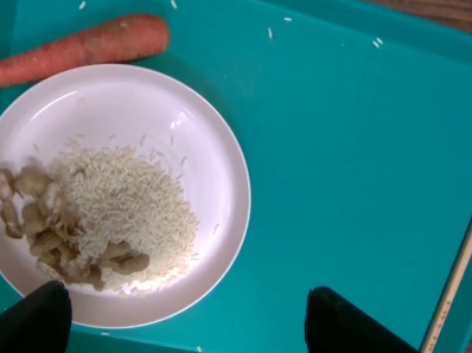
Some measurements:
**Compared with the white bowl near (97,101), which side is the teal tray near (369,123) on in the image, left or right?**
Right

**So in this frame, is the carrot off to the left or the right of the gripper?**
Left

**Take the white bowl near (97,101) as the reference point: in the frame, is the carrot up or down from it?**
Up

**The carrot doesn't move. Which direction in the frame, up or down, does the teal tray near (369,123) have to travel to reach it?**
Up

